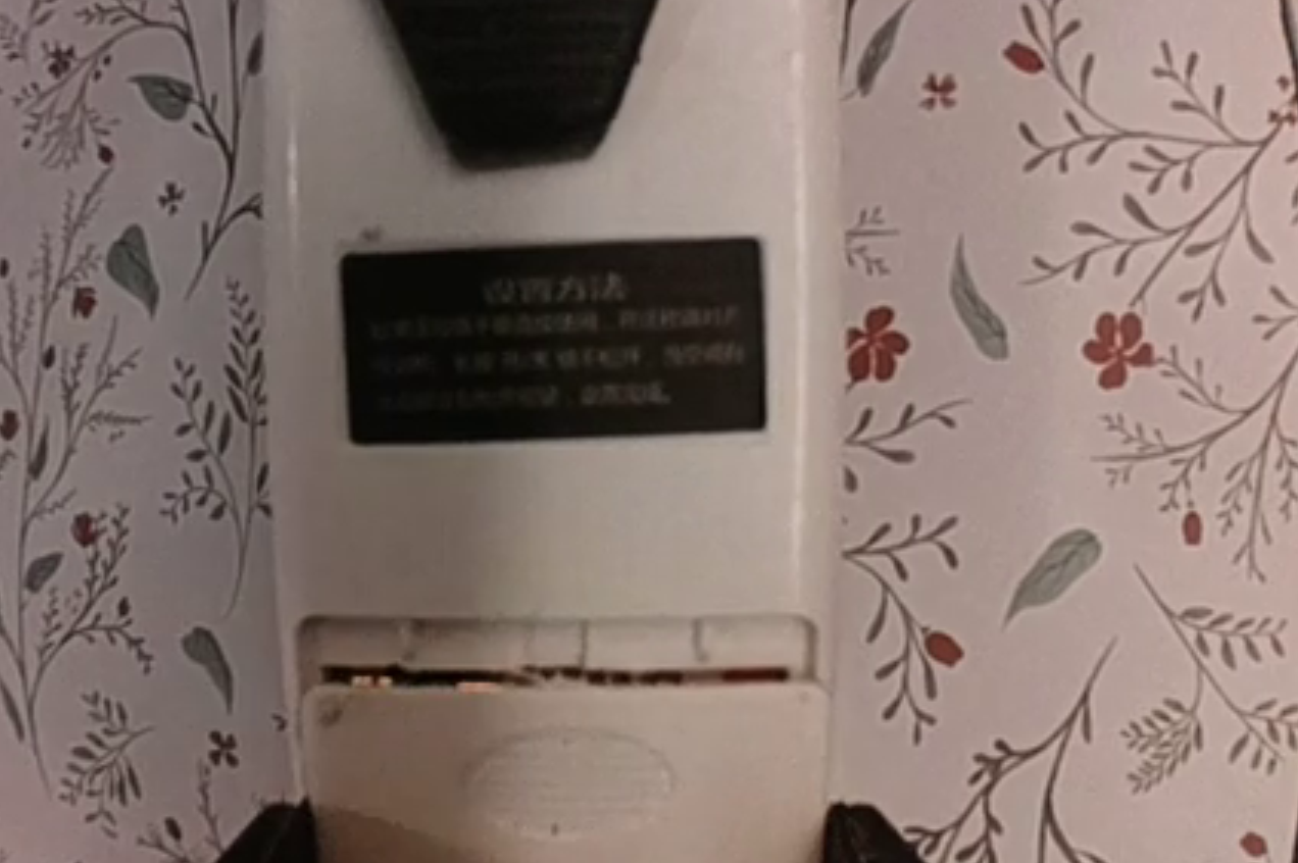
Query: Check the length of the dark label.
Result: About 1.4 inches
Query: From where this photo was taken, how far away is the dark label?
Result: About 3.5 inches
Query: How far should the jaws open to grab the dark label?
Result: About 0.6 inches
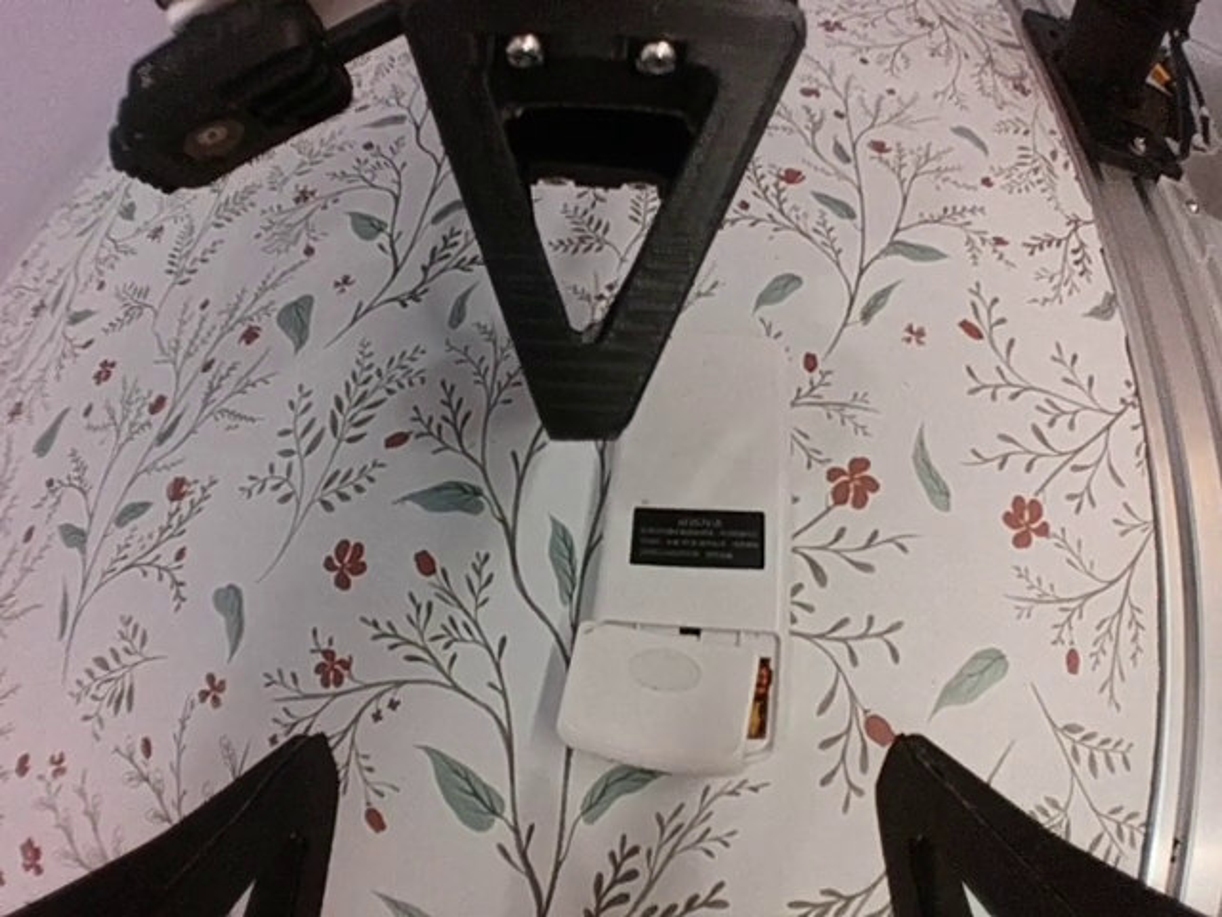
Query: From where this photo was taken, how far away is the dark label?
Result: About 7.0 inches
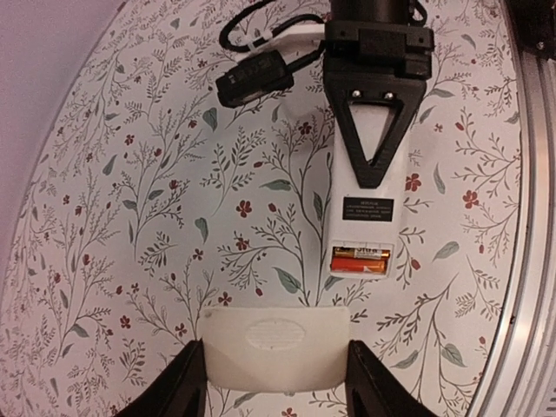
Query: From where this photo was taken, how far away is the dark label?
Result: About 8.1 inches
